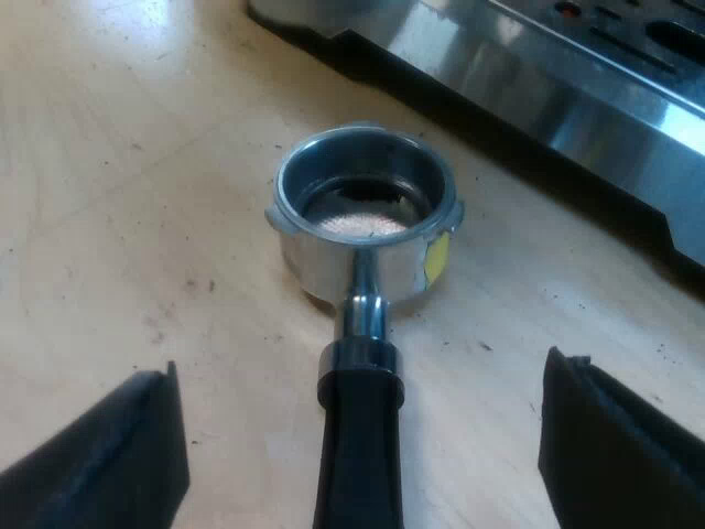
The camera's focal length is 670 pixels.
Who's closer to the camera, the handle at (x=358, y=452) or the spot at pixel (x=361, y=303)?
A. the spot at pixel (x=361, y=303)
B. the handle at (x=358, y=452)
B
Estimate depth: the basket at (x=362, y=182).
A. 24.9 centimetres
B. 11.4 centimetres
A
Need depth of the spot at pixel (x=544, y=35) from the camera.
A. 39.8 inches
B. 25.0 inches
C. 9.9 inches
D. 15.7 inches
C
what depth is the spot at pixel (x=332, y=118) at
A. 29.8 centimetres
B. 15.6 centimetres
A
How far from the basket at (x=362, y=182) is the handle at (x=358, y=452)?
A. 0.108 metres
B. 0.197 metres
A
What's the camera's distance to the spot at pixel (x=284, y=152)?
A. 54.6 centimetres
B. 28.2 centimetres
B
